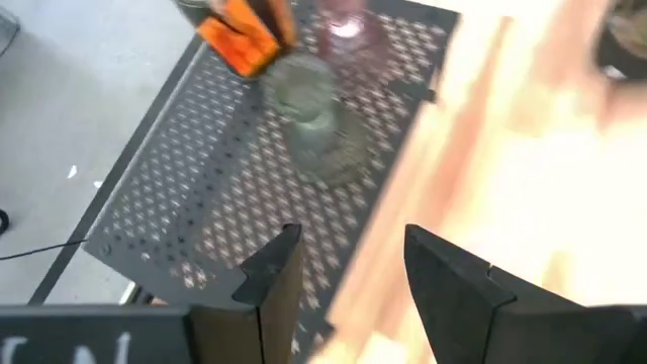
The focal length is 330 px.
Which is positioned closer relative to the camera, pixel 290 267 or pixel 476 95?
pixel 290 267

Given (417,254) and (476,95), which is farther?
(476,95)

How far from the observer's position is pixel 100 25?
175.7cm

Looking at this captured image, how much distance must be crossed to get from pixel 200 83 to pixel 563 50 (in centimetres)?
41.7

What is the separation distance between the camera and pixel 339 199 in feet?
0.80

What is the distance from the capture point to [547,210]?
34.5 centimetres

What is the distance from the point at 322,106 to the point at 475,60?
1.004 feet

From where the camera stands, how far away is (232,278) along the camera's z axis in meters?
0.07

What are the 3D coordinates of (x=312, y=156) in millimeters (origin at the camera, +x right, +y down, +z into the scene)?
(-9, -21, 229)

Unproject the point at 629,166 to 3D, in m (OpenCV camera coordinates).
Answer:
(0.320, -0.021, 0.342)

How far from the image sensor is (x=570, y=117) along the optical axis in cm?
36.7

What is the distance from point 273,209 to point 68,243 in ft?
5.36

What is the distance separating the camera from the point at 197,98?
0.963 ft

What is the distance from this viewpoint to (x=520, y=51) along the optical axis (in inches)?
15.79

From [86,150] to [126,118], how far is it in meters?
0.24

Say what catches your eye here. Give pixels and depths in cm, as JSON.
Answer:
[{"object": "green holder", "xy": [307, 112], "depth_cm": 19.0}]

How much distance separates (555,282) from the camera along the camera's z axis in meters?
0.33

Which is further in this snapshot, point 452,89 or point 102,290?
point 102,290
